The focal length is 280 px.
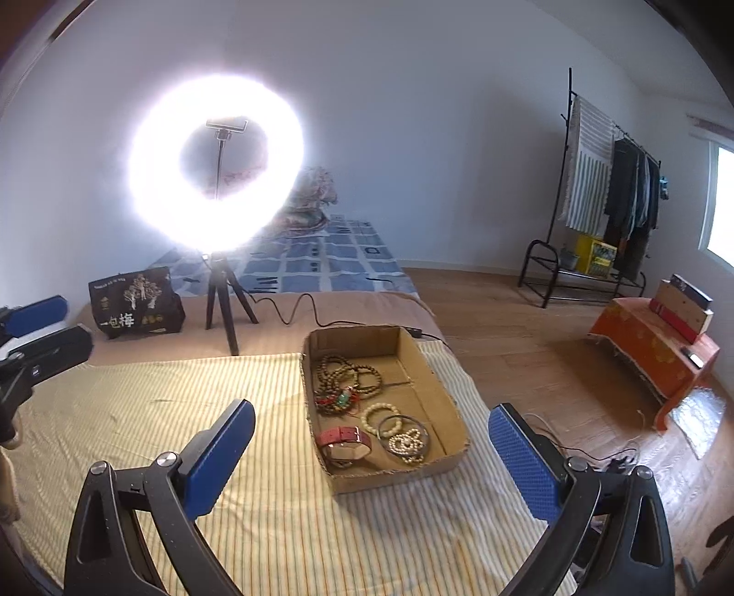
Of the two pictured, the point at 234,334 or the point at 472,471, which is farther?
the point at 234,334

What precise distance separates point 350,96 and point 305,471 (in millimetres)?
1779

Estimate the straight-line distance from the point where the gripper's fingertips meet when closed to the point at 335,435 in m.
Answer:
0.189

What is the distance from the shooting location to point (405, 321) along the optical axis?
0.637m

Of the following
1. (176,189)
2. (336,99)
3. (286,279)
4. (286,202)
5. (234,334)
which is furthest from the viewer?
(336,99)

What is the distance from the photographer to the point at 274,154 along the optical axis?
0.374 meters

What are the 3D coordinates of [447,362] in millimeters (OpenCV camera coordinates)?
(147, 82, 511)

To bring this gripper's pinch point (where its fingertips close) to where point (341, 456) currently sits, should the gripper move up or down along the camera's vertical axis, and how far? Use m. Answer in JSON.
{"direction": "down", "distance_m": 0.129}

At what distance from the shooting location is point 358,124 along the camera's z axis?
54.37 inches

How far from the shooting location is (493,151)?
1528 millimetres

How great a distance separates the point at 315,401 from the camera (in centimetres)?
39.4

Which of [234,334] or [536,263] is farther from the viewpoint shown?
[536,263]

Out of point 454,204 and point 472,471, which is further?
point 454,204

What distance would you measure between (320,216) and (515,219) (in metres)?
1.465

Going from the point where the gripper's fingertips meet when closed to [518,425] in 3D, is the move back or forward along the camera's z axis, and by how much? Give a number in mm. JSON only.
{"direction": "back", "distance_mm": 45}

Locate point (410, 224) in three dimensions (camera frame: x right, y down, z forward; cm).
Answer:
(26.9, -61.5, 176.9)

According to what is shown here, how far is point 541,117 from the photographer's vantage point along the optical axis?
53.76 inches

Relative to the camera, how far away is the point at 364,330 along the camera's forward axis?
0.478 metres

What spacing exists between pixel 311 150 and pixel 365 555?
1.766 meters

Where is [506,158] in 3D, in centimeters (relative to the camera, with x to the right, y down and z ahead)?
(94.5, -110.7, 155.2)

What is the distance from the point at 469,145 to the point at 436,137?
0.237 metres

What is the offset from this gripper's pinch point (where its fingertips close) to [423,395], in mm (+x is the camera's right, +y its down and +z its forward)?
(80, 79, 282)

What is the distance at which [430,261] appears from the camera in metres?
1.920

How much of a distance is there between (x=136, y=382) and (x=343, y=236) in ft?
3.646

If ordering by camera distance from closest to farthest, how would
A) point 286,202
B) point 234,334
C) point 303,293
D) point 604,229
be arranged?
1. point 234,334
2. point 303,293
3. point 286,202
4. point 604,229

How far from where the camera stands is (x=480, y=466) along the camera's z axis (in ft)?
1.049

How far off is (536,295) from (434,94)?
150.6 cm
